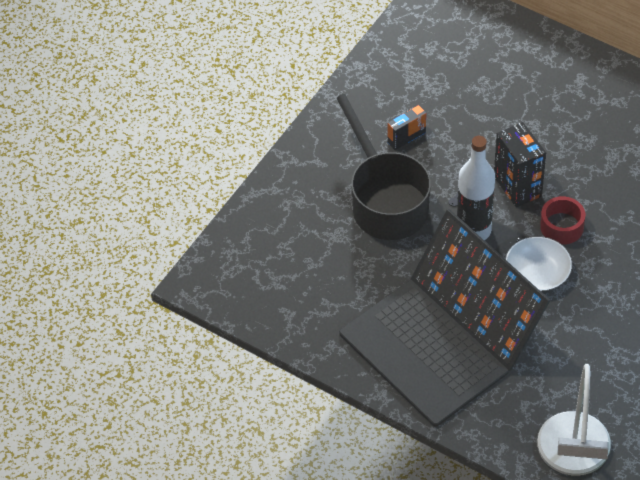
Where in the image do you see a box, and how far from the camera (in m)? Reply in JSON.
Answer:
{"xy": [406, 127], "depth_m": 5.122}

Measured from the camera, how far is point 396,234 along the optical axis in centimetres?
499.6

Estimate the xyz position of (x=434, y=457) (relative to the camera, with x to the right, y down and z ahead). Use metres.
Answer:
(0.283, 0.538, 5.738)

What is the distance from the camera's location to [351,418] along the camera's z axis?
19.061 ft

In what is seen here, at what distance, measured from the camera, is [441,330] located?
4854mm

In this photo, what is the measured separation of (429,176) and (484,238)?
179 millimetres

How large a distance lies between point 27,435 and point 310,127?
118.4 centimetres

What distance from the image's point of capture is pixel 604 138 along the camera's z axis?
16.963 ft

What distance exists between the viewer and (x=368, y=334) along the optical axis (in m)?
4.852

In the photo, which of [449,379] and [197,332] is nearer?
[449,379]

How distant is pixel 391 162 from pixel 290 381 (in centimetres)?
100.2

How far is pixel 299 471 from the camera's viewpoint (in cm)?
572.1

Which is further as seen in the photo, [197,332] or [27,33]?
[27,33]

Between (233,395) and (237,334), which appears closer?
(237,334)

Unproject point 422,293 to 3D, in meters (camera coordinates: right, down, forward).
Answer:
(0.217, 0.113, 4.913)

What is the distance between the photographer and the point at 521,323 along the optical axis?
4.754 metres

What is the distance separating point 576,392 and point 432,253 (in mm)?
422

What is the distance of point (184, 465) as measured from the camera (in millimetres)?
5736
